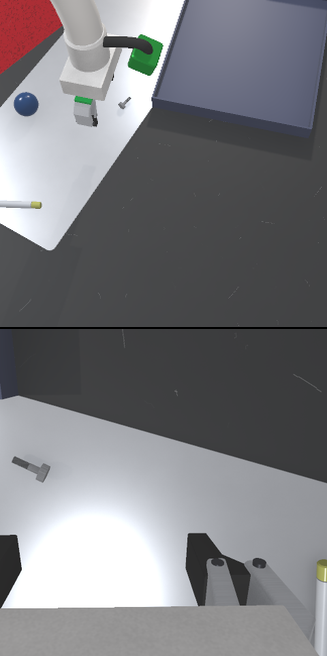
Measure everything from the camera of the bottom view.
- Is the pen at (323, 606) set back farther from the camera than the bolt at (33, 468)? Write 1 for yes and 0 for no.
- 1
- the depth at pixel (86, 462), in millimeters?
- roughly 206 mm
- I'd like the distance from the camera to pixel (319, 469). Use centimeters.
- roughly 22.6 cm
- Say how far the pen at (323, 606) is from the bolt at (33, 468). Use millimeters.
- roughly 237 mm
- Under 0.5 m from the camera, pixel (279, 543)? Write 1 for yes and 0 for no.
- 1
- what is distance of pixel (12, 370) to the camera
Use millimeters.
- roughly 175 mm
